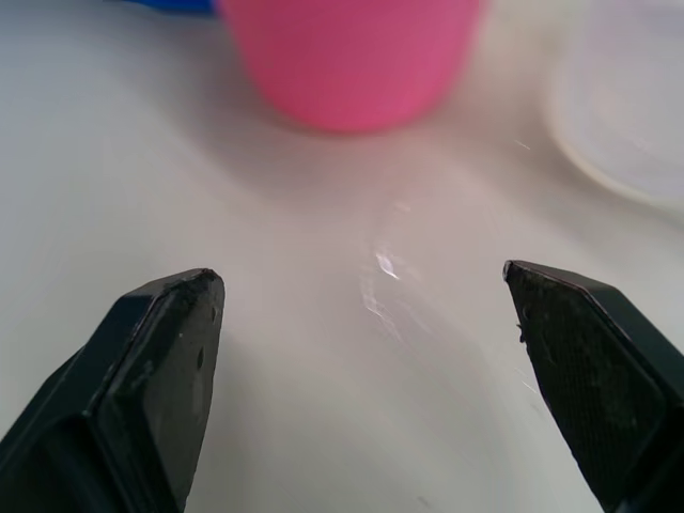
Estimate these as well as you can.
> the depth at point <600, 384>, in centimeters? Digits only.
6.6
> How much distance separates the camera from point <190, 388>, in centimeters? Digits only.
7.3
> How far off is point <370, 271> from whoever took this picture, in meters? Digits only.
0.154
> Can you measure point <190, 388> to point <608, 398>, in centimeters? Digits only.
6.8
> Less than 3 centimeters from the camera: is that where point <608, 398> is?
no
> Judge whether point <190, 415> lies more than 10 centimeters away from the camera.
no
